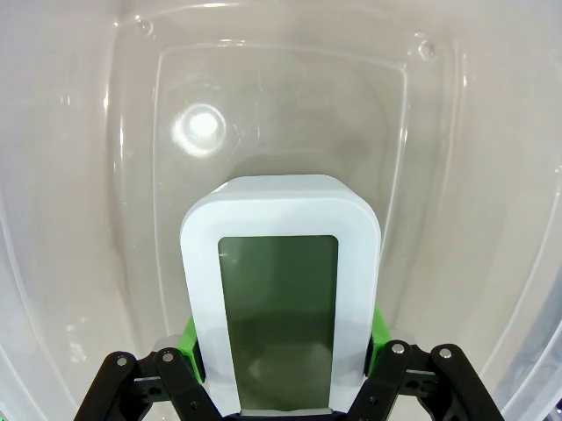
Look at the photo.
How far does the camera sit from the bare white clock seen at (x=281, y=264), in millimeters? The depth is 106 millimeters.
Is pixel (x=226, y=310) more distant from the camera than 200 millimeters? no
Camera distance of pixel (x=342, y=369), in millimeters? Around 117 millimeters.
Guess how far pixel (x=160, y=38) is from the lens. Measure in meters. The camera is 0.12 meters from pixel (x=160, y=38).
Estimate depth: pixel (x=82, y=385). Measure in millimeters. Pixel (x=82, y=385) sits about 215 millimeters away.
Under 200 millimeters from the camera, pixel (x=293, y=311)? yes
